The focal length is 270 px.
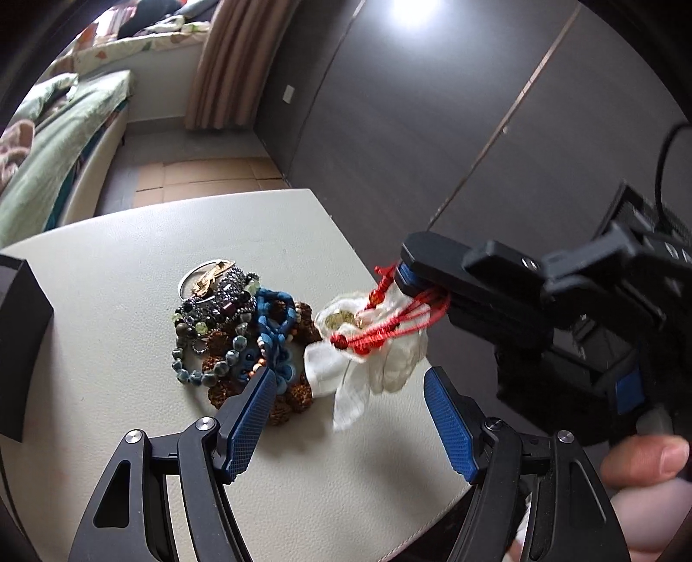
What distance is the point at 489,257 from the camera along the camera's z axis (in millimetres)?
67

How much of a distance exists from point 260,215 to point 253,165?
3.580 ft

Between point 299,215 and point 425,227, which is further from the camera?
point 425,227

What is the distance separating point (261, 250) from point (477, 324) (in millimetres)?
199

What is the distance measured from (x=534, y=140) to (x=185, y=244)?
0.568 meters

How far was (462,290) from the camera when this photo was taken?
74 mm

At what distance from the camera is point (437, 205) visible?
0.558 m

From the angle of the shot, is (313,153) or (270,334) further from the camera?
(313,153)

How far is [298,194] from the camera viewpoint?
30.0cm

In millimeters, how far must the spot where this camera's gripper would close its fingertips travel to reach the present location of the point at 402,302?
55

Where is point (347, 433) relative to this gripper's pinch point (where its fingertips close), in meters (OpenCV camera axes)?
(0.000, 0.055, 0.033)

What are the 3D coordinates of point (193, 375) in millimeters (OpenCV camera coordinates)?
(-93, 45, 137)

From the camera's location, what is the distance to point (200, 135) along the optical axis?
1.136 m

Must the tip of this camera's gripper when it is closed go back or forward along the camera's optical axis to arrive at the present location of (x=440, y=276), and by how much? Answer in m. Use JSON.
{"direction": "back", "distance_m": 0.056}

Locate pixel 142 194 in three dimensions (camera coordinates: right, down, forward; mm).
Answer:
(-814, -420, 754)

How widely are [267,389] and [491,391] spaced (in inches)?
22.79

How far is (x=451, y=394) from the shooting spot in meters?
0.094

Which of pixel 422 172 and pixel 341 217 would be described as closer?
pixel 422 172

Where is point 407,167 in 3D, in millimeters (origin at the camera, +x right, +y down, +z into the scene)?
(149, -333, 598)

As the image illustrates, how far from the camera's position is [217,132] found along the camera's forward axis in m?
1.206

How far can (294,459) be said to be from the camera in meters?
0.142

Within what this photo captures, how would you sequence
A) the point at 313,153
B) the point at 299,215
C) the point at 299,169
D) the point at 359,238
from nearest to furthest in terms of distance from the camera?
1. the point at 299,215
2. the point at 359,238
3. the point at 313,153
4. the point at 299,169

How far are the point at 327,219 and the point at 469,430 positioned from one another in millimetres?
262

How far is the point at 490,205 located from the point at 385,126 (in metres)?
0.373

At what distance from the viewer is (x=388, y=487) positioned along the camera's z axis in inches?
5.80

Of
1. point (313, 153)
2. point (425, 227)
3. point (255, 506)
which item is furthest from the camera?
point (313, 153)

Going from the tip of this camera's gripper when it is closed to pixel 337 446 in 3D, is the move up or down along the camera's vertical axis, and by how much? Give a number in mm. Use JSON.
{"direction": "down", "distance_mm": 61}
